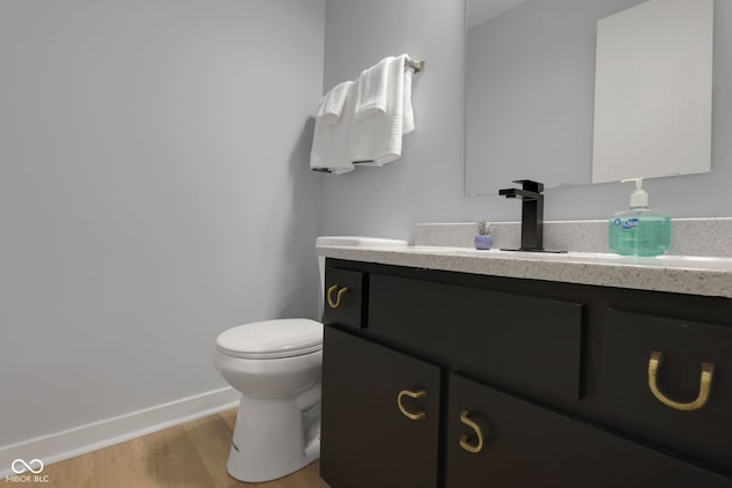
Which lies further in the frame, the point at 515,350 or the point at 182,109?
the point at 182,109

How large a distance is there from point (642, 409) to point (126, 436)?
1.72 metres

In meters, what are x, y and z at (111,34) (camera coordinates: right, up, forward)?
(-0.98, 0.81, 1.35)

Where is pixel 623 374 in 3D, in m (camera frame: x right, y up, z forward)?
(0.34, -0.17, 0.46)

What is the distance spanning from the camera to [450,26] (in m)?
1.32

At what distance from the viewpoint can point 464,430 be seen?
0.65 metres

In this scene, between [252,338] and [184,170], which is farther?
[184,170]

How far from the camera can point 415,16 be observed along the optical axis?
145 cm

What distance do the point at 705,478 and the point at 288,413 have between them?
1.12 meters

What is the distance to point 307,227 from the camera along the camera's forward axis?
6.37ft

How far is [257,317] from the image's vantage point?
1.76 m

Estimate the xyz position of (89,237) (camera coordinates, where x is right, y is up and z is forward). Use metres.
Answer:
(-1.05, 0.02, 1.33)

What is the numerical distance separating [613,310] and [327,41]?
199 cm

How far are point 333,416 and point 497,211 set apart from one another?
806 mm

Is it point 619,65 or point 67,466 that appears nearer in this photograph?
point 619,65

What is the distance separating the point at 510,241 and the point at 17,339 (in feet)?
5.55

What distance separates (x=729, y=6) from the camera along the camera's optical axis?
2.54 ft

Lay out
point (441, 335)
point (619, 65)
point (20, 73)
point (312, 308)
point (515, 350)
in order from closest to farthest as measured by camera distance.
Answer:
1. point (515, 350)
2. point (441, 335)
3. point (619, 65)
4. point (20, 73)
5. point (312, 308)

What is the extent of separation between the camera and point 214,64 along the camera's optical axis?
1594mm

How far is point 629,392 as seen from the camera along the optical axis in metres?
0.46

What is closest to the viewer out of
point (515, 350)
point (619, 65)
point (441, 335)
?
point (515, 350)

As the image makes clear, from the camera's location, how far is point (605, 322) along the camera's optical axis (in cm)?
48

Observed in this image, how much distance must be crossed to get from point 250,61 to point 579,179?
5.03ft
